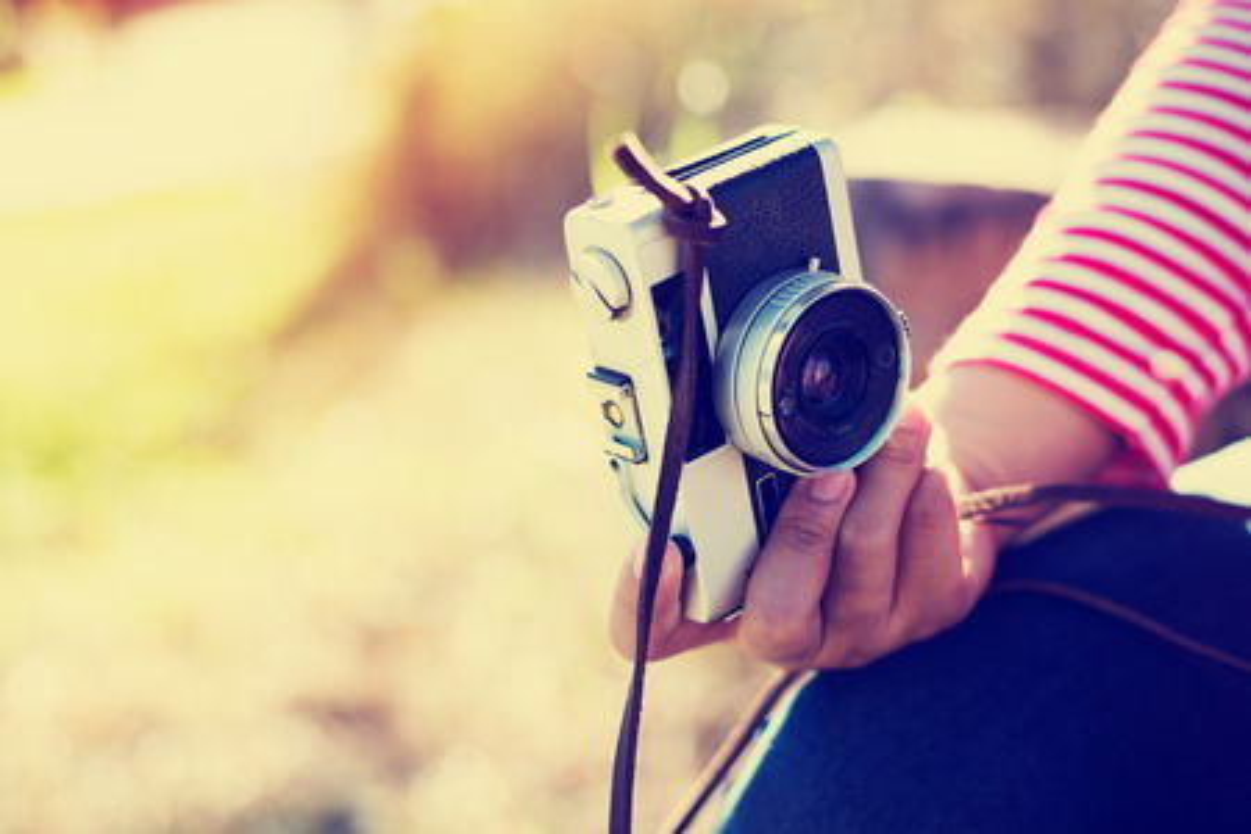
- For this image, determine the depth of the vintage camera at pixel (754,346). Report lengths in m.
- 0.437 metres.
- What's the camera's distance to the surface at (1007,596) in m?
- 0.485 metres.
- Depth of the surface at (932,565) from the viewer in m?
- 0.466 metres.
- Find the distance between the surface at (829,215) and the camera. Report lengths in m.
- 0.460 metres.
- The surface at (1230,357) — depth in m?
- 0.511 metres.
